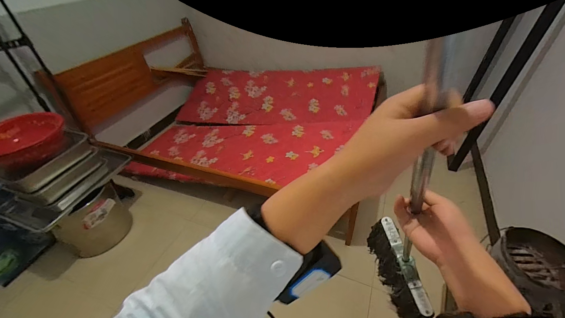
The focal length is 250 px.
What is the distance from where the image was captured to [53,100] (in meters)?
1.449

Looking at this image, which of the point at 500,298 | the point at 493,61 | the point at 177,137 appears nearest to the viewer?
the point at 500,298

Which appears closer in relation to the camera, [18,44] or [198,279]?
[198,279]

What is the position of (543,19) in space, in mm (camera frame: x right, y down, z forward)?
(1210, -645, 1169)

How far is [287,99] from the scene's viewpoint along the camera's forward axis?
6.866 feet

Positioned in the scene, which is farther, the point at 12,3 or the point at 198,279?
the point at 12,3

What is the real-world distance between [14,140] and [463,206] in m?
2.439

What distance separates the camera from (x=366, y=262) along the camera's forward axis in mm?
1285

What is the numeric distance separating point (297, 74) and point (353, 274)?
1.601 metres

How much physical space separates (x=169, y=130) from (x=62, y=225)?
111.2 centimetres

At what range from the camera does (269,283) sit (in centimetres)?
20.3

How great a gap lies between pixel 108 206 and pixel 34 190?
307mm

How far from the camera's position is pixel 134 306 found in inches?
8.29

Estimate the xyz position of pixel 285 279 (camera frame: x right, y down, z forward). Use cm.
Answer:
(0.2, 9.8, 20.4)

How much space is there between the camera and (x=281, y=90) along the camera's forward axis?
2137 mm

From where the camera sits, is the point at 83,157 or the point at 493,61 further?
the point at 493,61

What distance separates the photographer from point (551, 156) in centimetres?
126.6

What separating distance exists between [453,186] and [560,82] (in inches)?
31.17

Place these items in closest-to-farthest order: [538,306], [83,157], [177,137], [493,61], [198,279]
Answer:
[198,279] → [538,306] → [83,157] → [493,61] → [177,137]

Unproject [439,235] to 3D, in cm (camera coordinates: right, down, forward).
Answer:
(19.9, 9.7, 32.0)

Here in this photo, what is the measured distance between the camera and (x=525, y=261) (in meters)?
0.885

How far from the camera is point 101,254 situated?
1.411 meters

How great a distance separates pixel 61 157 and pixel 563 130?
243.5cm
